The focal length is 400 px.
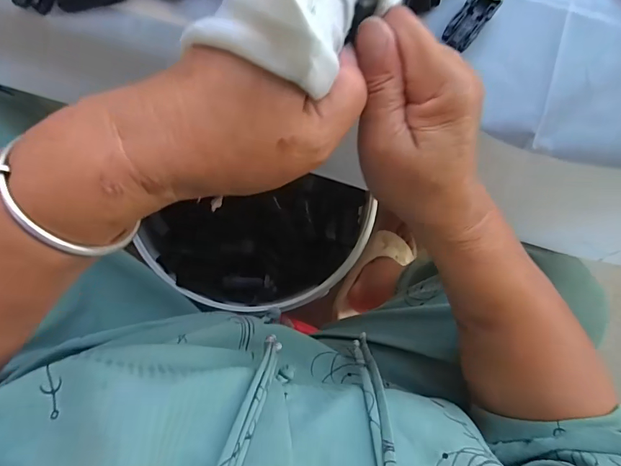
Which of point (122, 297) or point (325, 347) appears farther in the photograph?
point (122, 297)

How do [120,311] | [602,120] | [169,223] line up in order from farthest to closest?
[169,223] → [120,311] → [602,120]

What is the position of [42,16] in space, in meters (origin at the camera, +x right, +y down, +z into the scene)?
(-0.182, -0.148, 0.288)

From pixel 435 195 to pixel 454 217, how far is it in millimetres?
20

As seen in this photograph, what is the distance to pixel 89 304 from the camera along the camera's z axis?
375mm

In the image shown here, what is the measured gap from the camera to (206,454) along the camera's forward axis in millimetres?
175

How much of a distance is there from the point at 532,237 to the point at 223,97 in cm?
25.7

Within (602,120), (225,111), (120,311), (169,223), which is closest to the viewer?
(225,111)

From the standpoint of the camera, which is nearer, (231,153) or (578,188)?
(231,153)

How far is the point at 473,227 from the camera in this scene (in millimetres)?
205

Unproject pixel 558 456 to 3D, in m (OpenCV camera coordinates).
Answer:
(0.144, 0.129, 0.223)

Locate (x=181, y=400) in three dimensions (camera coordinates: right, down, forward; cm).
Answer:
(-5.6, 7.3, 18.3)

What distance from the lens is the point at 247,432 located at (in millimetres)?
188

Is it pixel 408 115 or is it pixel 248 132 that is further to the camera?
pixel 408 115

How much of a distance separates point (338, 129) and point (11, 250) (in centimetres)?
13.4

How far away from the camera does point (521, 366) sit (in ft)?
0.752

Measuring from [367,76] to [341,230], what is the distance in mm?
307

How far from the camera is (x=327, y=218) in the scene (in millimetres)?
470

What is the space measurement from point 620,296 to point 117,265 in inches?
37.36

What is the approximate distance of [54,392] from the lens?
0.184 metres

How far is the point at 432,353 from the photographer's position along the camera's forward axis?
0.333m

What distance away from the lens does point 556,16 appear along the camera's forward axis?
271mm

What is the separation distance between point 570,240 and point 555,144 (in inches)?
2.87
